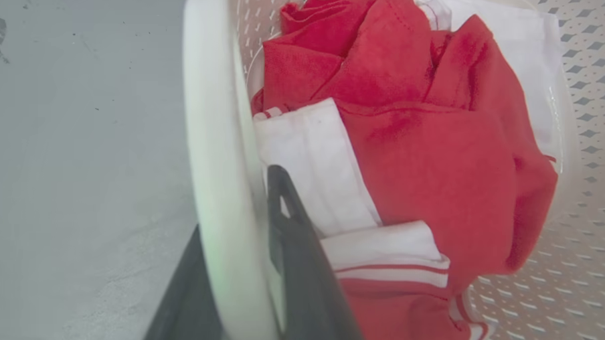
i need the depth for the spot at pixel (26, 299)
Measure in meters. Digits only.
0.208
I want the one farther from the camera, the spot at pixel (529, 51) or the spot at pixel (281, 75).
spot at pixel (529, 51)
Depth estimate for the spot at pixel (579, 254), please. Measure in meters. Digits only.
0.238
